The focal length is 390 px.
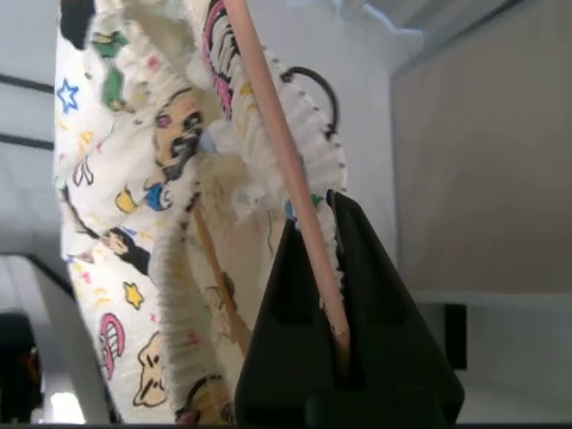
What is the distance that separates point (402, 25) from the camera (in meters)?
1.499

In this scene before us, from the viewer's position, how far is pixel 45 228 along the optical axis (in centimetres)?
90.9

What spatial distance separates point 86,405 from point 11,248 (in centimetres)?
41.4

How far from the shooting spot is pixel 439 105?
50.08 inches

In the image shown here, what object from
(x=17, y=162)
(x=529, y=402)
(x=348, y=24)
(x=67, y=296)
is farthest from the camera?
(x=348, y=24)

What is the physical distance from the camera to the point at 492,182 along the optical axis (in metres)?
1.097

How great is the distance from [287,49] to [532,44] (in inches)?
27.79

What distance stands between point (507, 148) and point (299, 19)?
0.776 m

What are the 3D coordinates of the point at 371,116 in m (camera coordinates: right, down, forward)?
(0.308, -0.357, 1.396)

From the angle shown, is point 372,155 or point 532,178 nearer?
point 532,178

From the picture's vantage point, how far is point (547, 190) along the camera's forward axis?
968mm

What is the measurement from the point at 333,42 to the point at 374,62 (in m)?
0.184

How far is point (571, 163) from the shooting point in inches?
36.51

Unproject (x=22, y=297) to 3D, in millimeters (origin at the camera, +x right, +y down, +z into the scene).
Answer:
(-457, 143, 669)

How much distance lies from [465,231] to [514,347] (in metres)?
0.406

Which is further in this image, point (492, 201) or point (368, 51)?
point (368, 51)

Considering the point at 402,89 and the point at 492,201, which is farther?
the point at 402,89

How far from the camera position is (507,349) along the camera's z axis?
1217 millimetres

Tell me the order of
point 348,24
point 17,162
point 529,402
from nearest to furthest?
point 17,162 < point 529,402 < point 348,24

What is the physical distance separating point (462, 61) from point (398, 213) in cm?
53.5

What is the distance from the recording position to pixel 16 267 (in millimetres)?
668

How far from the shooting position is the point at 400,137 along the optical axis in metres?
1.405

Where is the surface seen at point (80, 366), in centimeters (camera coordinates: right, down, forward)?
(-37.3, 27.6, 70.1)
